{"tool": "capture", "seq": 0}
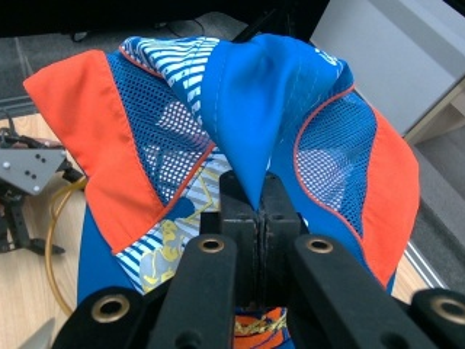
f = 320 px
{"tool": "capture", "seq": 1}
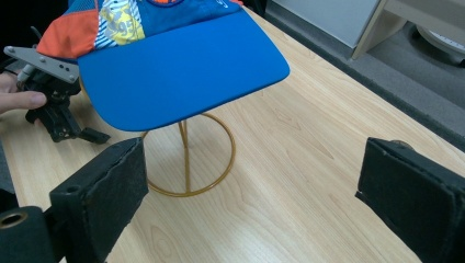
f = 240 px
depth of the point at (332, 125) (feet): 1.4
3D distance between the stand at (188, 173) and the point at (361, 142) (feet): 1.0
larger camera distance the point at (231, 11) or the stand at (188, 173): stand at (188, 173)
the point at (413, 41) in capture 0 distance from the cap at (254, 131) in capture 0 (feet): 4.8
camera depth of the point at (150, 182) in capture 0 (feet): 0.4
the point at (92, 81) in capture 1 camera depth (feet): 0.5
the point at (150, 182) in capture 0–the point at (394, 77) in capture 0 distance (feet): 5.0
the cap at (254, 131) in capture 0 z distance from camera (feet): 0.3
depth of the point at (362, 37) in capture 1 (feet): 4.5
